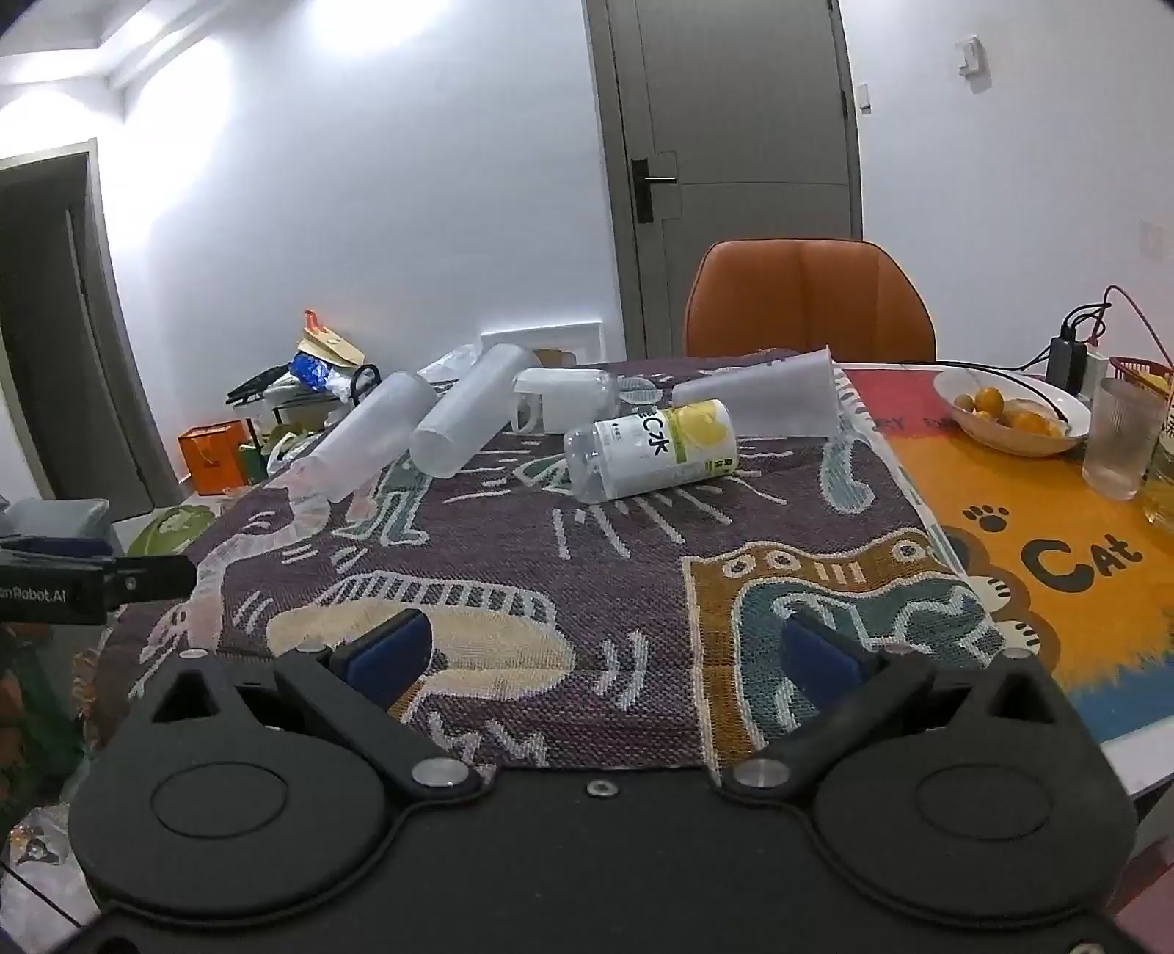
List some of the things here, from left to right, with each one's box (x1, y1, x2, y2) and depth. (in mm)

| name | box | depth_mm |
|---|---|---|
| patterned tablecloth | [93, 374, 1022, 767] | 301 |
| orange box | [178, 420, 248, 495] | 2149 |
| frosted plastic cup | [289, 372, 437, 503] | 498 |
| frosted plastic cup | [409, 343, 539, 478] | 516 |
| plastic bottle with label | [564, 400, 737, 504] | 400 |
| gray door | [607, 0, 859, 357] | 1496 |
| frosted plastic cup | [671, 349, 839, 437] | 451 |
| brown leather chair | [685, 239, 936, 363] | 887 |
| white bowl | [934, 368, 1090, 457] | 529 |
| orange fruit | [974, 387, 1005, 420] | 474 |
| orange fruit | [1009, 411, 1051, 436] | 423 |

